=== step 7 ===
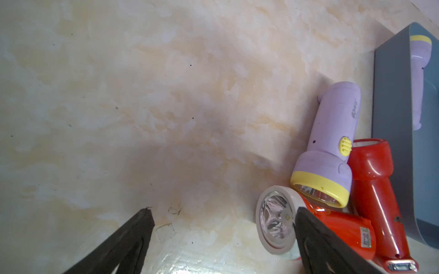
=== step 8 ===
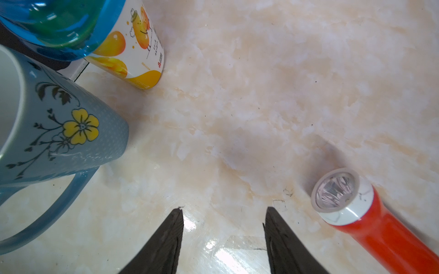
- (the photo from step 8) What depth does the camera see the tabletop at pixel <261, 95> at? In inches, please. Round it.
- The estimated depth of the tabletop at pixel <261, 95> from the camera is 7 inches.
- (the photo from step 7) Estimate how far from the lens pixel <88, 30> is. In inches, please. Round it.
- Pixel <88, 30> has a depth from the camera of 5 inches.
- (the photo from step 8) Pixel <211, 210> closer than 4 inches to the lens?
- no
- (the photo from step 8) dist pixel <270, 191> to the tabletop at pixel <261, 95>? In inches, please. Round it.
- The direct distance between pixel <270, 191> and the tabletop at pixel <261, 95> works out to 4 inches.
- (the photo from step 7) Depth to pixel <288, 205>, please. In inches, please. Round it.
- Pixel <288, 205> is at a depth of 4 inches.
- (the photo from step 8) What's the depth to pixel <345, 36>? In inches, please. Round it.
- Relative to the camera, pixel <345, 36> sits at a depth of 7 inches.
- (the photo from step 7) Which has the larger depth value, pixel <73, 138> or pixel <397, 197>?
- Out of pixel <73, 138> and pixel <397, 197>, the one further from the camera is pixel <397, 197>.
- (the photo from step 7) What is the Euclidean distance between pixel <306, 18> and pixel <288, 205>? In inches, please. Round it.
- Measured in 3D, the distance from pixel <306, 18> to pixel <288, 205> is 9 inches.
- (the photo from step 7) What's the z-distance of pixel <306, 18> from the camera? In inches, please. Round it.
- The distance between the lens and pixel <306, 18> is 8 inches.
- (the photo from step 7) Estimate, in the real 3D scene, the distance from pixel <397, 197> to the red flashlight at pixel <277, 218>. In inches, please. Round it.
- A string stretched from pixel <397, 197> to the red flashlight at pixel <277, 218> would measure 6 inches.
